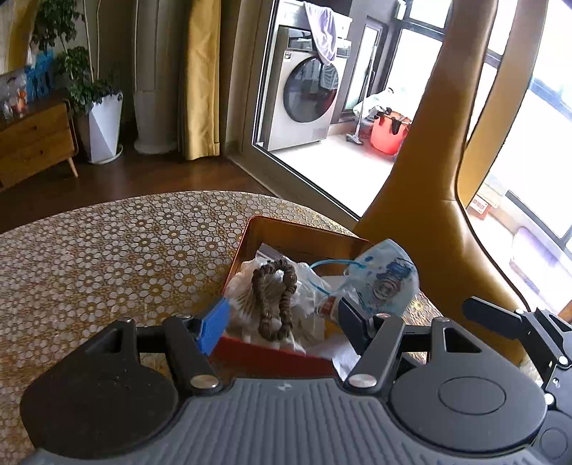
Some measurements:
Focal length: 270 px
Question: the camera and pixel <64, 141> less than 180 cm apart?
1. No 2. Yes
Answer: 2

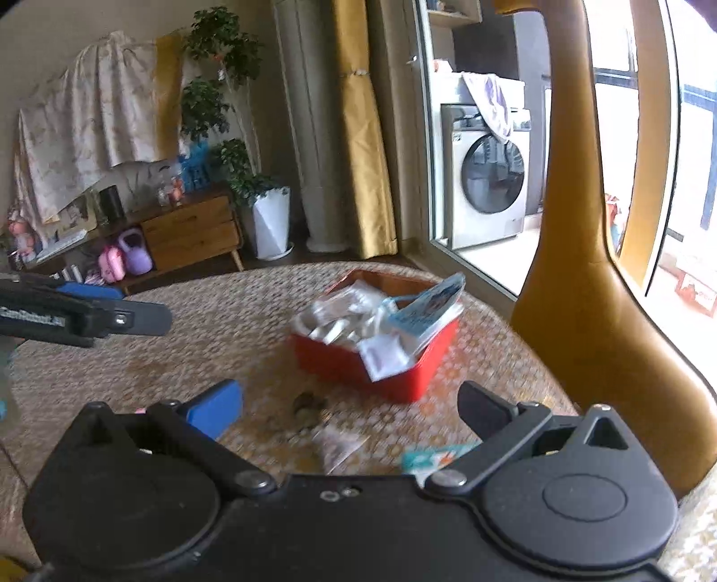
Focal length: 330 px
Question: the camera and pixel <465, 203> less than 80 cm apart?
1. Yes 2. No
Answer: 2

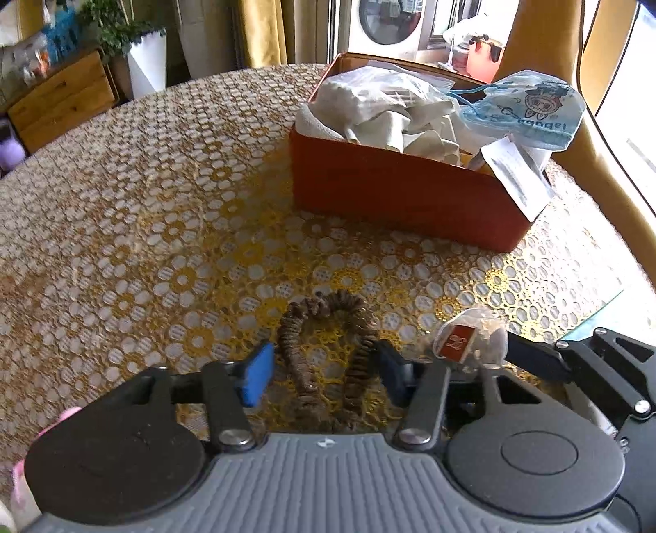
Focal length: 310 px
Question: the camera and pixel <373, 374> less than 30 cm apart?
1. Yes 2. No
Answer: 1

